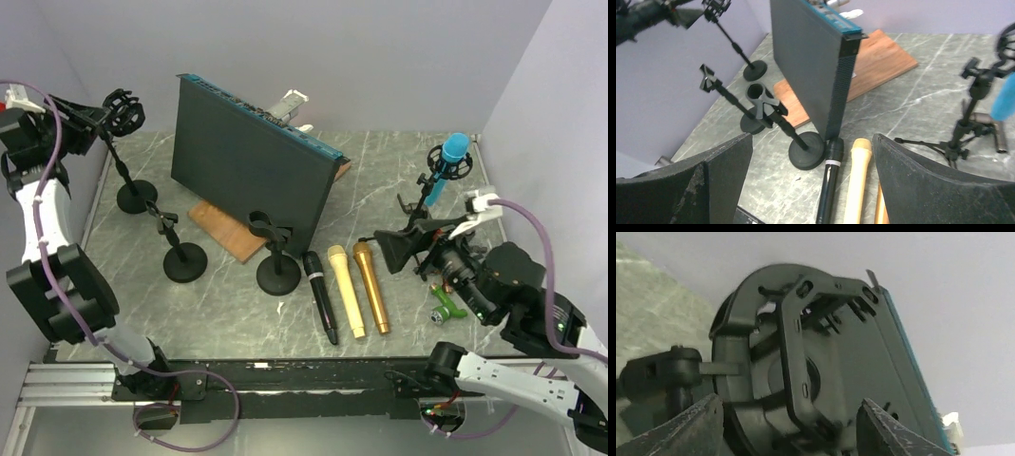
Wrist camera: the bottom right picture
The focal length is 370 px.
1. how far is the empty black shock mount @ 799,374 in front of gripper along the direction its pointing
1.3cm.
